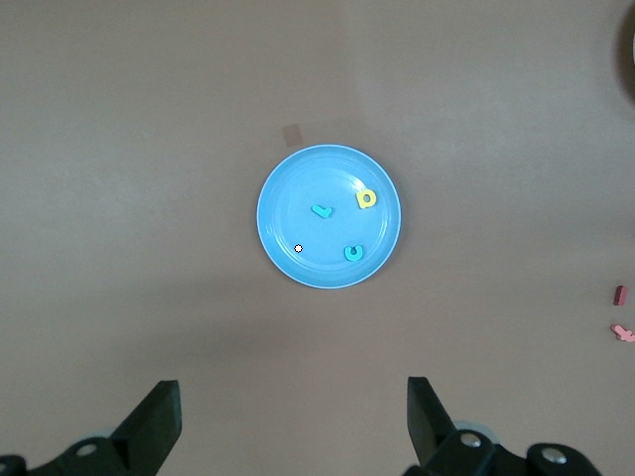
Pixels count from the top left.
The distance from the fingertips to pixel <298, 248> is 390 mm.
